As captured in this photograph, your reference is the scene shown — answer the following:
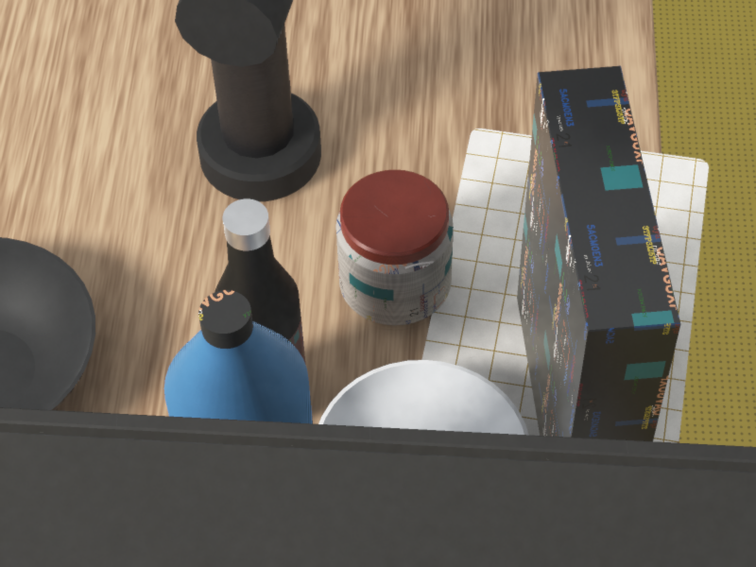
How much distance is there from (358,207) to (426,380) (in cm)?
14.0

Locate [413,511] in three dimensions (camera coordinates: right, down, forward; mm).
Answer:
(17, 106, 782)

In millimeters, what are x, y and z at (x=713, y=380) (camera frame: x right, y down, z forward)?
(455, 131, 2271)

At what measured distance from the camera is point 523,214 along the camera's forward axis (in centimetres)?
138.4

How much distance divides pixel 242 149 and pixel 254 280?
0.268 metres

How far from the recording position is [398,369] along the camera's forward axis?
1.252 meters

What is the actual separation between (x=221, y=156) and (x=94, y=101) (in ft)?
0.506

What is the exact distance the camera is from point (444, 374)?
125.4cm

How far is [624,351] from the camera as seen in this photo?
1020mm

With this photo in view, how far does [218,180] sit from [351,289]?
0.165 metres

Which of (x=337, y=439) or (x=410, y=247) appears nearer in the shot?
(x=337, y=439)

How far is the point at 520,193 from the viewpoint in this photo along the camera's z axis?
1.397 meters

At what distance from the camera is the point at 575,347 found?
1053 millimetres

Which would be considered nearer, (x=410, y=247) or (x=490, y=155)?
(x=410, y=247)

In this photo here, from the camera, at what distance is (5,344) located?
4.312 ft

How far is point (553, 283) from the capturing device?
3.692 ft

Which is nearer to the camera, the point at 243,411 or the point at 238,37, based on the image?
the point at 243,411
